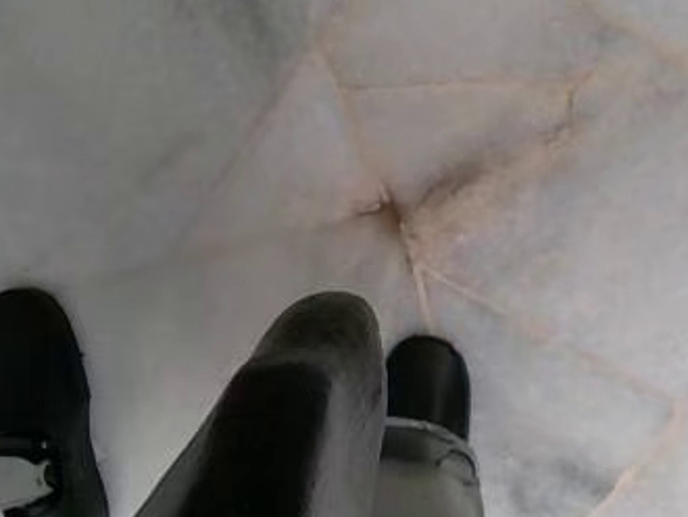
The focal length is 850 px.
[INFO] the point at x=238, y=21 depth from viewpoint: 67.2 centimeters
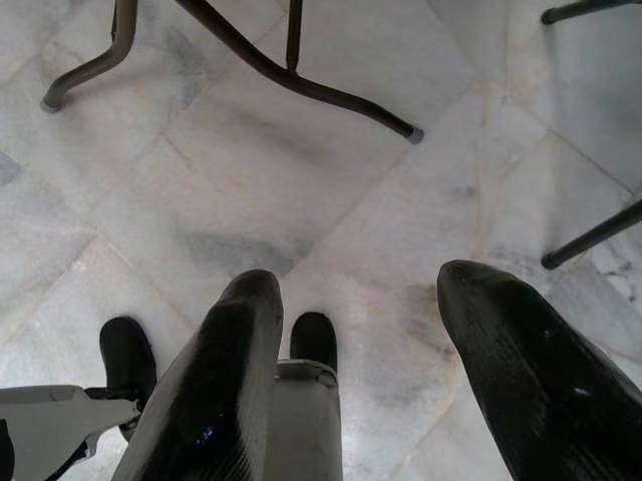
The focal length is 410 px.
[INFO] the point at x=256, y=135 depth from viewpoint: 67.6 centimeters
